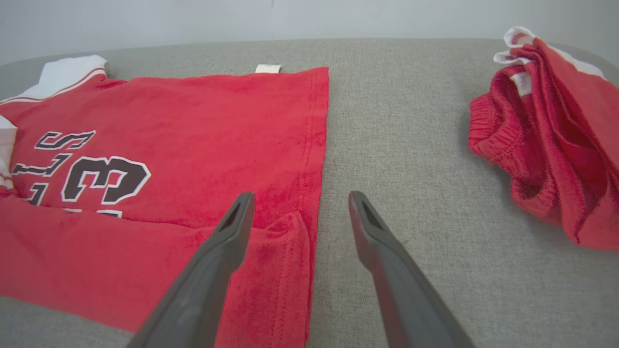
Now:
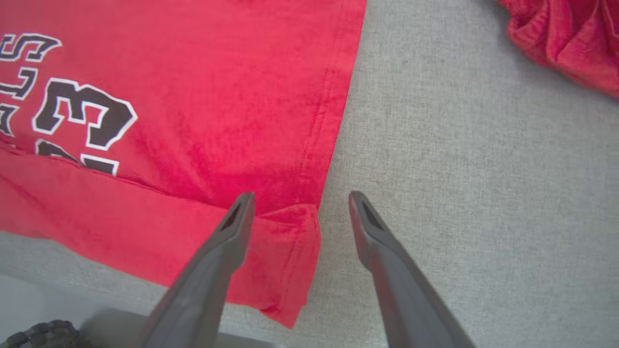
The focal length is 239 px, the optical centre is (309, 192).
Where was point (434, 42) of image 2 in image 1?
[433, 213]
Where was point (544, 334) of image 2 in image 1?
out of view
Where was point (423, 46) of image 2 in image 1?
[422, 219]
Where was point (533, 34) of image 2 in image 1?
[543, 207]
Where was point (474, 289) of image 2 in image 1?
out of view
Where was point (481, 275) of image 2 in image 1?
out of view
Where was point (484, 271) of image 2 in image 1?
out of view
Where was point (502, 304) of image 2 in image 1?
out of view
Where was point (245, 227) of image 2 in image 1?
on the gripper
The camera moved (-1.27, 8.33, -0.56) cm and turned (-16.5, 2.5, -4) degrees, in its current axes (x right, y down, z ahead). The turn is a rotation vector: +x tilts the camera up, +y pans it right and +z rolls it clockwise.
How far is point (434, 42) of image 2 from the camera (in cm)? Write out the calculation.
Match in image 1: (433, 213)
Lens distortion: small
Without the rotation = (433, 213) rotated by (16.5, -2.5, 4) degrees = (422, 152)
Disparity in y = 152 - 42 = 110 px
Pixels from centre = 152 - 192 = -40 px
Depth = (focal length * move down - pixels from centre * move ahead) / disparity = (239 * 8.33 - (-40) * (-0.56)) / 110 = (1990.87 - 22.4) / 110 = 1968.47 / 110 = 17.9 cm
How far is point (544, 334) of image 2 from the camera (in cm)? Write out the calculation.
Match in image 1: out of view, so can't triangulate
Depth: about 14.8 cm
